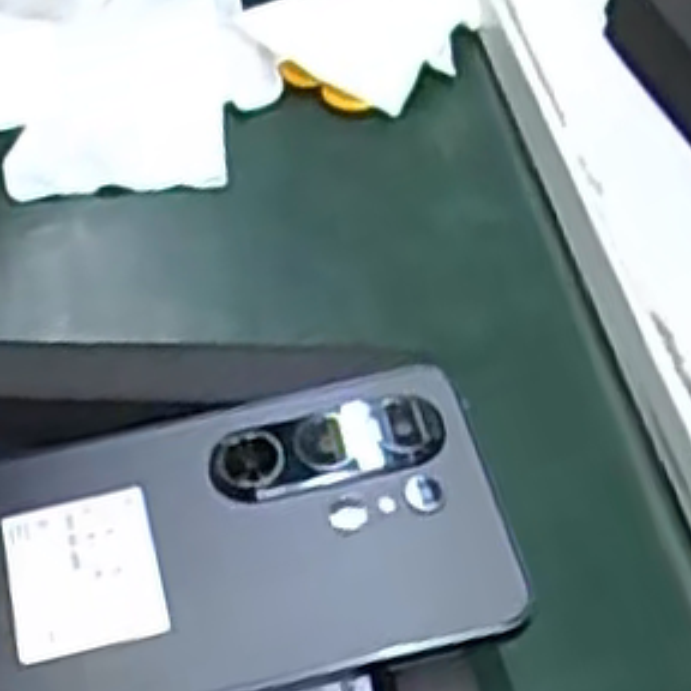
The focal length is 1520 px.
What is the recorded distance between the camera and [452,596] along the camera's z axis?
357 mm

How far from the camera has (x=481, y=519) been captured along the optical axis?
1.222ft

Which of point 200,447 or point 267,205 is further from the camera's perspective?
point 267,205

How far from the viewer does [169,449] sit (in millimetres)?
388

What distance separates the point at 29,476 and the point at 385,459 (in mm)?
90

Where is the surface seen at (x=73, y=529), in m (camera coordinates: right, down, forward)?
(-0.068, 0.046, 0.375)

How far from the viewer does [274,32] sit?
53.1cm

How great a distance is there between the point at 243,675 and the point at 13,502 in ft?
0.245

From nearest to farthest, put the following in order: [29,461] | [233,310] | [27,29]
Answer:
[29,461] → [233,310] → [27,29]

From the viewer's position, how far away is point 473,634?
354 millimetres

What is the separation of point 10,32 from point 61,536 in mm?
221

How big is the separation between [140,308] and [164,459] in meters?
0.092

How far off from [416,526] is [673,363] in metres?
0.108

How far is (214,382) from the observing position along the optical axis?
15.77 inches

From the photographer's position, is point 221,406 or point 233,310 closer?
point 221,406

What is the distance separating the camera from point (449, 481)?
0.380 m

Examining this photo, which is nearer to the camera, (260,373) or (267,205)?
(260,373)

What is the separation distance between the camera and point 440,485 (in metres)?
0.381

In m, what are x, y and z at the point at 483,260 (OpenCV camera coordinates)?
(0.043, -0.027, 0.474)

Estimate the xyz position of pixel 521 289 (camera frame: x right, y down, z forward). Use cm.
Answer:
(5.3, -1.7, 46.4)

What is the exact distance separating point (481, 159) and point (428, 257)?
43 millimetres

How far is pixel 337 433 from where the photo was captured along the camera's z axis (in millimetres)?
389

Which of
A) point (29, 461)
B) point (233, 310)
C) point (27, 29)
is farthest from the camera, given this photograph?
point (27, 29)
